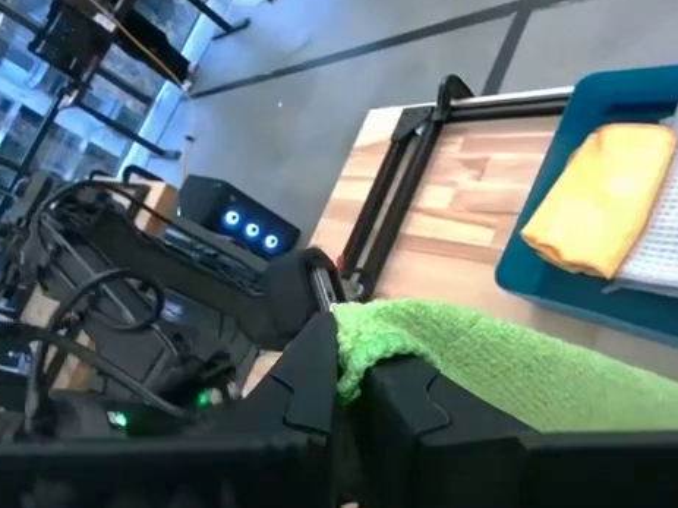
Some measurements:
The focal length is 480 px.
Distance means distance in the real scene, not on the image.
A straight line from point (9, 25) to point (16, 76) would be 0.39 m long.
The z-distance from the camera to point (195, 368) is 0.30 m.
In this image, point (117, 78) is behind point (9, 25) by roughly 0.54 m.
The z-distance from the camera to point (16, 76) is 3.64 m.
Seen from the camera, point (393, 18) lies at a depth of 2.58 m.
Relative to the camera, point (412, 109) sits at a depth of 0.77 m.
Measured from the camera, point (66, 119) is 3.90 m away.
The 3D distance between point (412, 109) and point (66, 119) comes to 4.09 m.
